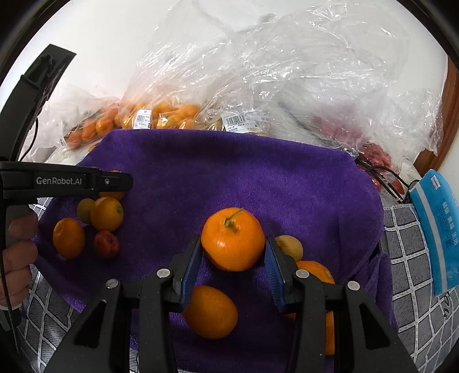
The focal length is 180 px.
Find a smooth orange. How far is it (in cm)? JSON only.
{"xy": [233, 237], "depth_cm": 10.0}
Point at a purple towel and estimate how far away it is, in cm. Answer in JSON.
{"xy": [309, 193], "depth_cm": 17.4}
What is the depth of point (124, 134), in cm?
20.0
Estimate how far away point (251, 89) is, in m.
0.183
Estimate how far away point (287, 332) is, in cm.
9.0
